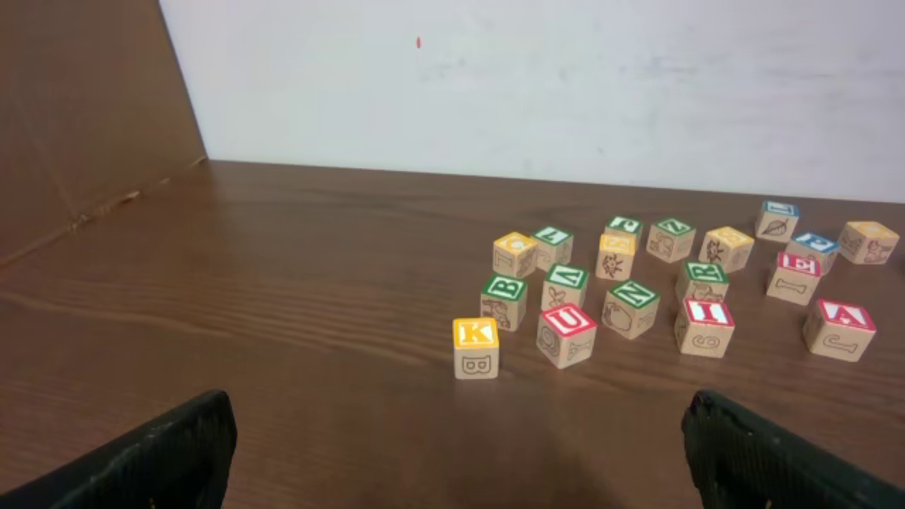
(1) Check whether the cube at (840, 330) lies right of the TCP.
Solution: Yes.
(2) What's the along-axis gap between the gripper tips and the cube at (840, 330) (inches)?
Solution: About 7.5 in.
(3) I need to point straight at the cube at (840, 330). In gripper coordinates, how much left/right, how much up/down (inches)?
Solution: Right: 10.6 in / down: 4.5 in.
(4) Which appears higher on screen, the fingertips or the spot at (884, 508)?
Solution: The fingertips.
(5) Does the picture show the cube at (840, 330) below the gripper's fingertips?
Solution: No.
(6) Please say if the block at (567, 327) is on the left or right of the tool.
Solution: Right.
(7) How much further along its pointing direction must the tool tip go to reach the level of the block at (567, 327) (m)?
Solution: About 0.194 m.
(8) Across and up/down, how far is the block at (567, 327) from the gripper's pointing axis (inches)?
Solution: Right: 3.1 in / down: 4.4 in.
